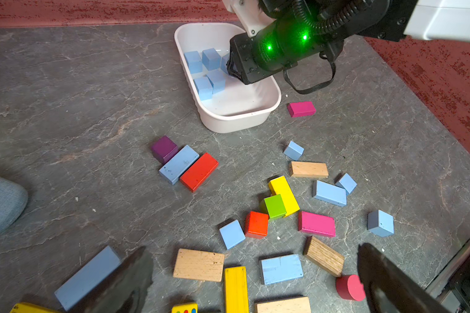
Q1. Hand placement for shoving the blue block seen at (105,261) toward the gripper: left or right side of it, from the camera's view?
Options: right | left
A1. left

Q2. From the camera's spot, on which side of the pink block seen at (314,224) should I tell someone to look for the blue block seen at (105,261), left or right?
Options: left | right
A2. left

